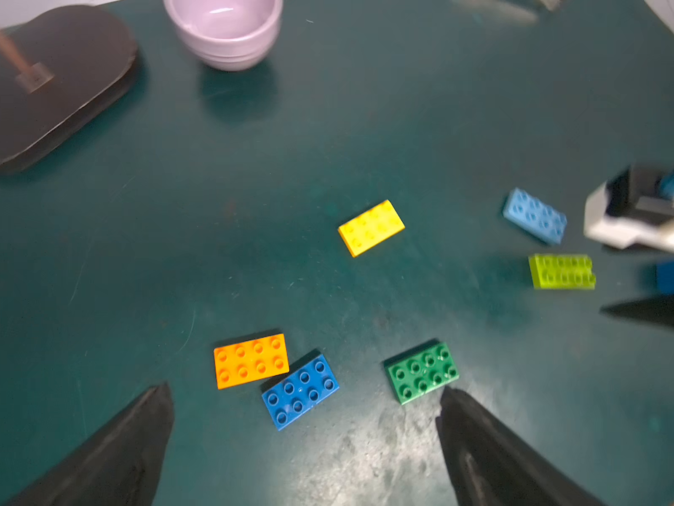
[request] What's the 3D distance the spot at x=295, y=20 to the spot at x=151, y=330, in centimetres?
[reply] Estimated: 39.2 cm.
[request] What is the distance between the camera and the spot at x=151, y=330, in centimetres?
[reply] I'd say 24.5 cm.
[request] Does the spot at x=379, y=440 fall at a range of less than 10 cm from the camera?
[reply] no
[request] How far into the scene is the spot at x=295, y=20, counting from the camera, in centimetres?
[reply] It's 36.4 cm away.
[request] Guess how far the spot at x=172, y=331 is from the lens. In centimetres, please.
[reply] The spot at x=172, y=331 sits about 24.9 cm away.
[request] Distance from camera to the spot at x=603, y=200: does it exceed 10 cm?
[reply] yes
